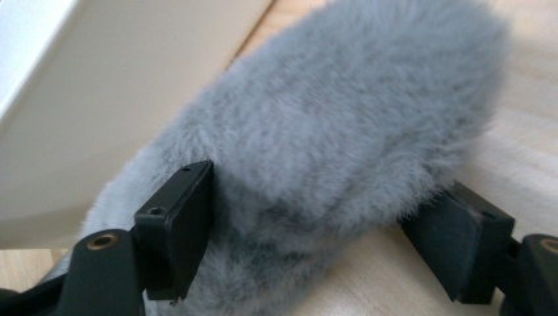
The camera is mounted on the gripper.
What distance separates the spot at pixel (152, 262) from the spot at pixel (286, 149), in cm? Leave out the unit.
4.8
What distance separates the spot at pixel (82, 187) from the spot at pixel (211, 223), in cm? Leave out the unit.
12.2
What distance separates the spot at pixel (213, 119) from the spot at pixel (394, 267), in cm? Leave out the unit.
8.9
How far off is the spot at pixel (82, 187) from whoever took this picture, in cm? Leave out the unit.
17.0
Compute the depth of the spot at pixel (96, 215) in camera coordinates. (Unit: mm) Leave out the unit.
107
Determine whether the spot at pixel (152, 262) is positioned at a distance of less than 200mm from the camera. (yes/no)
Yes.
